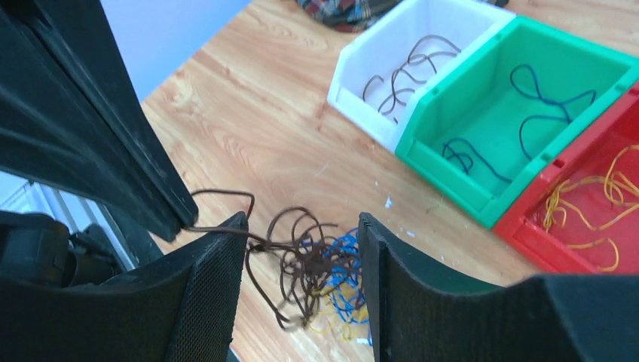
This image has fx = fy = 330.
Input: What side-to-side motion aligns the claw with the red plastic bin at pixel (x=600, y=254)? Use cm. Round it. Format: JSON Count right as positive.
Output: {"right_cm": 25}
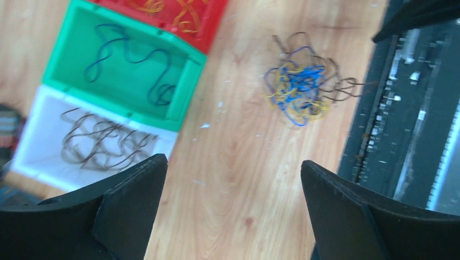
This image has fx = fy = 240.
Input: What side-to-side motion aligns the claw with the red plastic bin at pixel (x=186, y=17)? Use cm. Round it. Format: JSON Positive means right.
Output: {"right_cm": -8}
